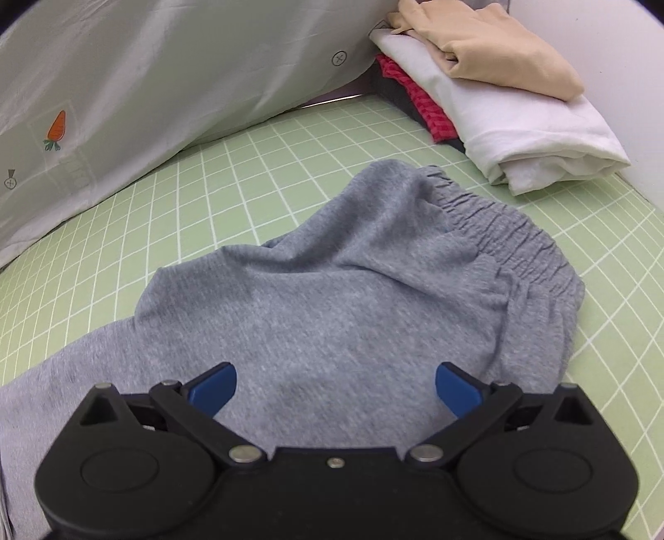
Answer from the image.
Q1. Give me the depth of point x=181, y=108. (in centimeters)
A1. 33.2cm

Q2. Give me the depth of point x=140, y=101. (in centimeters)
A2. 29.0cm

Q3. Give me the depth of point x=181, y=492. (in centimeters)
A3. 4.0cm

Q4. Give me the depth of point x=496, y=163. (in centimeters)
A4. 23.9cm

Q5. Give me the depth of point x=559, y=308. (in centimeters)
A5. 14.9cm

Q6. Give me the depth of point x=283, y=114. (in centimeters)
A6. 43.5cm

